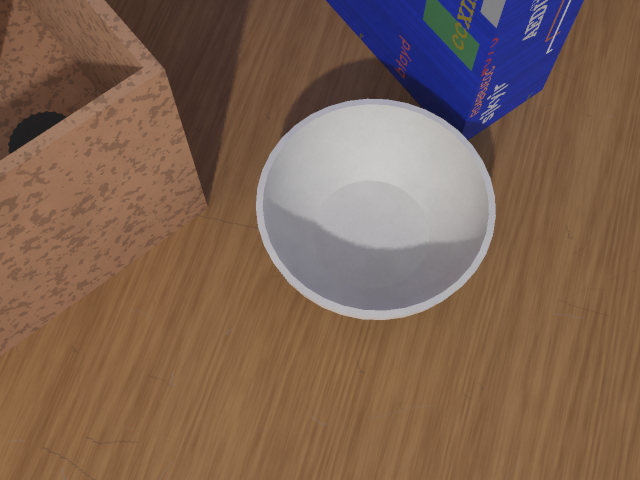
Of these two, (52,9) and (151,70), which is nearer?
(151,70)

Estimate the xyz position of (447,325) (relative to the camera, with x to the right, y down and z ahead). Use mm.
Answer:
(59, 39, 377)

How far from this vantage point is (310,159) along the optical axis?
387 mm

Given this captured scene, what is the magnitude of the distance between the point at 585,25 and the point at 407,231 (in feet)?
0.517

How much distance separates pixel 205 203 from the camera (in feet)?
1.291

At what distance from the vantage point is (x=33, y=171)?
0.282 meters

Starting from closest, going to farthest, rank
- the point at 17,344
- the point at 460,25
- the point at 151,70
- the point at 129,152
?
the point at 151,70
the point at 129,152
the point at 460,25
the point at 17,344

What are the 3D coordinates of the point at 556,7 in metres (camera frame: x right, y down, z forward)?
(0.099, -0.097, 0.343)

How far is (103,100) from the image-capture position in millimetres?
283

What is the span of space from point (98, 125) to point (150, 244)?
10.9cm

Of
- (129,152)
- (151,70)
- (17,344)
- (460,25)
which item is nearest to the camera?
(151,70)

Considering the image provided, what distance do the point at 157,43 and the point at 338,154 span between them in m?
0.122

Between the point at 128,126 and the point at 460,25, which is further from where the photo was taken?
the point at 460,25

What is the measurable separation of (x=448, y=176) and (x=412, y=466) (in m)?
0.133

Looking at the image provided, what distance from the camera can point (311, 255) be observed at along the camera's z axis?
0.383m

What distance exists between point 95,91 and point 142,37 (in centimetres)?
4.1

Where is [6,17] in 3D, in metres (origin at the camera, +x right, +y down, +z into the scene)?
(-0.168, -0.119, 0.438)

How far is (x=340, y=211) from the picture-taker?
0.394 meters

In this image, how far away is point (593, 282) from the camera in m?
0.385

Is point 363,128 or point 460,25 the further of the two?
point 363,128

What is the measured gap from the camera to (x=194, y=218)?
397 millimetres

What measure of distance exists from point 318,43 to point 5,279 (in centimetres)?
20.5

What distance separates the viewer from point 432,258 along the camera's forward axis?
0.382 m
